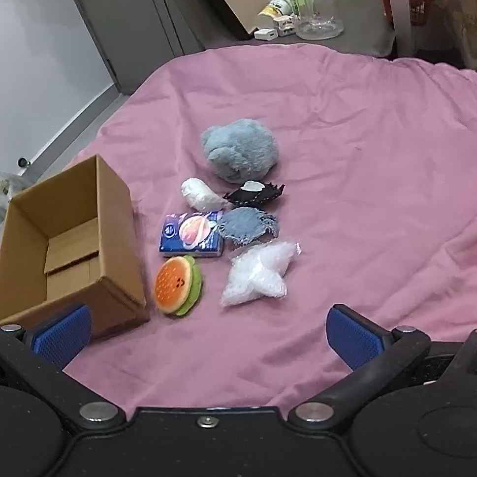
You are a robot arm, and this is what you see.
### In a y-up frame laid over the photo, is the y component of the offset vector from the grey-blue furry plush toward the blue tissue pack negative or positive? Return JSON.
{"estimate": "negative"}

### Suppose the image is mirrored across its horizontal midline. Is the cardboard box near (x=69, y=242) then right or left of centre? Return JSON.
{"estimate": "left"}

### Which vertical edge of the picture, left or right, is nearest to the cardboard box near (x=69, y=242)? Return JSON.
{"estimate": "left"}

